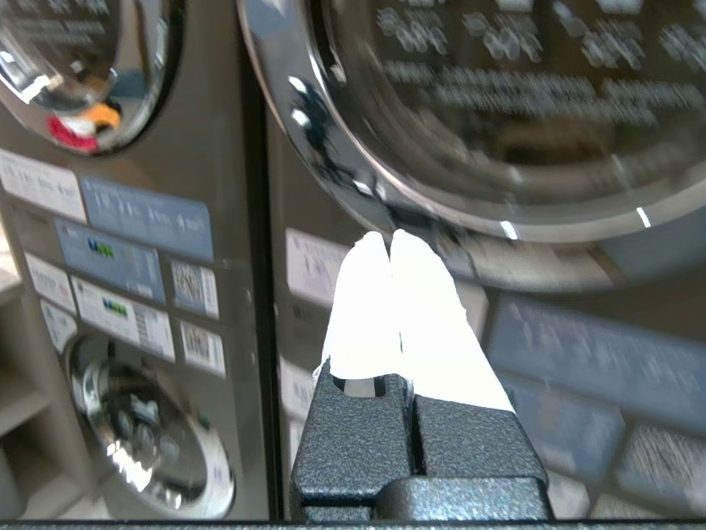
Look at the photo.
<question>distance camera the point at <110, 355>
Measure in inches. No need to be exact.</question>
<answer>~42 in</answer>
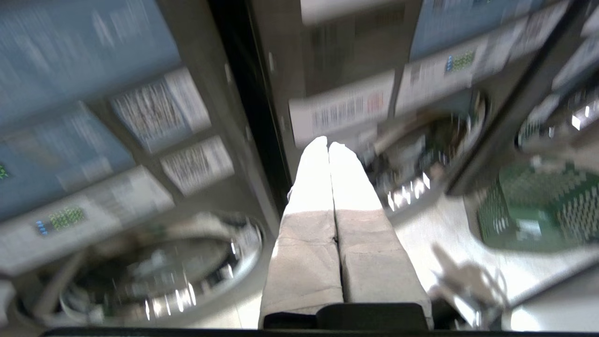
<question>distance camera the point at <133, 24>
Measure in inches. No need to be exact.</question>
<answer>~12 in</answer>
